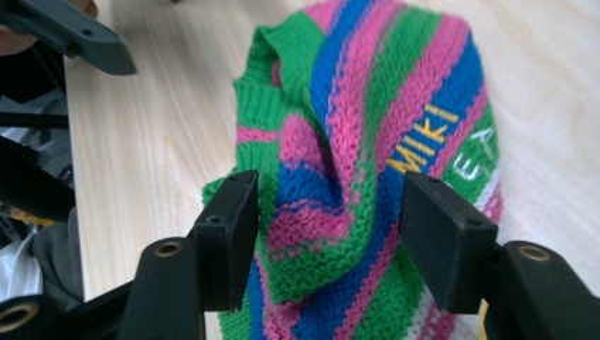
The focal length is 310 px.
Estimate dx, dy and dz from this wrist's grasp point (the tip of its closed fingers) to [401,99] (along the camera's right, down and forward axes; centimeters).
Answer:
(3.5, -3.6, 1.9)

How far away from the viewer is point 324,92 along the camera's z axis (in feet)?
0.391

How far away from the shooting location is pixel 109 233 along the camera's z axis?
0.176 m

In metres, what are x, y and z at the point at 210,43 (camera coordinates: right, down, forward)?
(-0.063, -0.090, 0.217)

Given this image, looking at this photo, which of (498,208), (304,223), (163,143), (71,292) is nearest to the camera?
(304,223)

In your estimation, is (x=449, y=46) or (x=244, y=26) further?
(x=244, y=26)

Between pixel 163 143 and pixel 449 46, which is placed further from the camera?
pixel 163 143

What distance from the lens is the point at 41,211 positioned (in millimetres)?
427

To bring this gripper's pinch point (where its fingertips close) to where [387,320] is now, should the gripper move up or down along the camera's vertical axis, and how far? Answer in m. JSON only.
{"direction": "down", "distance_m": 0.040}

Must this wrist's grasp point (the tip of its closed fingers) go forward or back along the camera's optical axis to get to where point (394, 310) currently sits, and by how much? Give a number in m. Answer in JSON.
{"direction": "back", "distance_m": 0.017}

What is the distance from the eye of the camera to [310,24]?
0.148m

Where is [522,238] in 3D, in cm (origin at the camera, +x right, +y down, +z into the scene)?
(8.6, 2.7, 11.7)

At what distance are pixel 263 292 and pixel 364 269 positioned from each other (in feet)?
0.112

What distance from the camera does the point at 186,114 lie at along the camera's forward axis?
19.6 cm

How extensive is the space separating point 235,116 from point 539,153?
0.497 feet

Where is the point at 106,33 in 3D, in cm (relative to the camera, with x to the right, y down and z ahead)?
(-7.4, -5.3, 11.7)

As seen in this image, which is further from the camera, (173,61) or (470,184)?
(173,61)

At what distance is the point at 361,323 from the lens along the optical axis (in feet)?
0.310

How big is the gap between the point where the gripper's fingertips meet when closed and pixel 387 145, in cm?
3.1

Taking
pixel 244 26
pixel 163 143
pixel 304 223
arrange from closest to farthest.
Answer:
pixel 304 223 < pixel 163 143 < pixel 244 26

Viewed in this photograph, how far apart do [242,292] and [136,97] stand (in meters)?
0.190

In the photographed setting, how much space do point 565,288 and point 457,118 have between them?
8.7 cm

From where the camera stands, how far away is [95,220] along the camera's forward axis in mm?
182

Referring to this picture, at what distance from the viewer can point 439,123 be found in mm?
127

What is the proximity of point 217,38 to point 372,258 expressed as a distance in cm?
18.8

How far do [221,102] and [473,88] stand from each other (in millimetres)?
137

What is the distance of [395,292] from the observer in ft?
0.318
